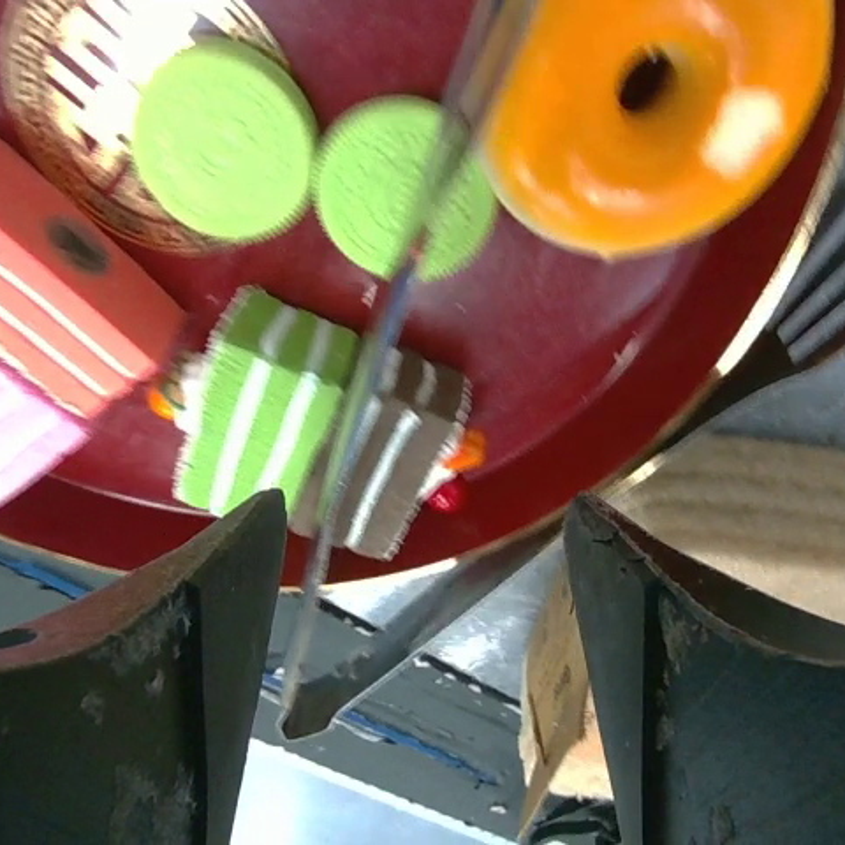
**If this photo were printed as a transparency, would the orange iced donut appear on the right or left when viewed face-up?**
right

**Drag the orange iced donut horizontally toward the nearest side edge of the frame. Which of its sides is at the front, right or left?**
right

